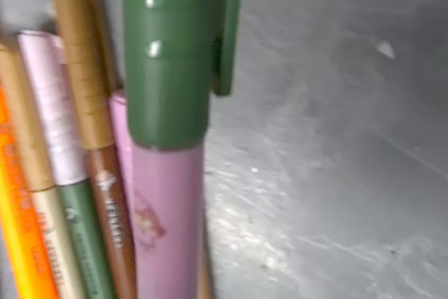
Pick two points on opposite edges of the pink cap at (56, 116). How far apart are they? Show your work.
Actual span ≈ 5.7 cm
Edges: (35, 31), (74, 183)
Span in the image = √((74 - 35)² + (183 - 31)²) = 157 px
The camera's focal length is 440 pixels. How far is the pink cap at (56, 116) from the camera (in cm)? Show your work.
Depth = focal length × actual span / span in the image = 440 × 5.7 / 157 = 16.0 cm
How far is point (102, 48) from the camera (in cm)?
16.9
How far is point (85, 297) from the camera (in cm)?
19.0
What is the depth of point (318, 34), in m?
0.156
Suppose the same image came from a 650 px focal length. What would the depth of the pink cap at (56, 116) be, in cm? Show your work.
Depth = focal length × actual span / span in the image = 650 × 5.7 / 157 = 23.6 cm
